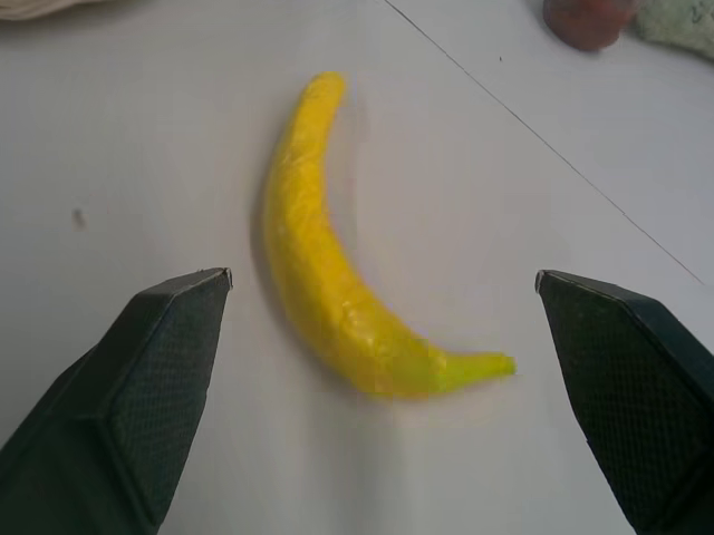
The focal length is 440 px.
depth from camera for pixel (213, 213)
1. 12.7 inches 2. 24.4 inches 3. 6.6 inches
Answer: 3
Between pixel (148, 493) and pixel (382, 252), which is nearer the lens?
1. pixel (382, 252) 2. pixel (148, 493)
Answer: 2
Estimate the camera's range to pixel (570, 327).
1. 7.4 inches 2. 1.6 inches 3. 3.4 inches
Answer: 3
